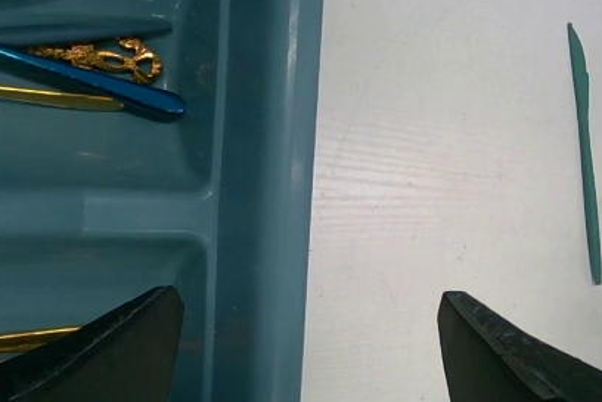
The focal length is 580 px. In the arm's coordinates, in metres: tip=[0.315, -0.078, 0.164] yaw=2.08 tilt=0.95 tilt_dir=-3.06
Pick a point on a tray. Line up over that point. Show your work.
Tray: at (292, 93)
Spot straight below the gripper: (193, 265)
Error right in the image: about 0.022 m
Error up in the image: about 0.064 m
Image right, in the arm's axes = (cos(yaw), sin(yaw)) = (cos(2.08), sin(2.08)) = (-0.487, 0.873)
Image up, in the arm's axes = (-sin(yaw), cos(yaw)) = (-0.873, -0.487)
Move = error right * image right + error up * image up = 0.022 * (-0.487, 0.873) + 0.064 * (-0.873, -0.487) = (-0.067, -0.012) m
Target = tip + move = (0.315, -0.078) + (-0.067, -0.012) = (0.248, -0.090) m
Length of the move = sqrt((-0.067)^2 + (-0.012)^2) = 0.068 m
Already lined up (within 0.02 m)? 0.068 >= 0.02, so no
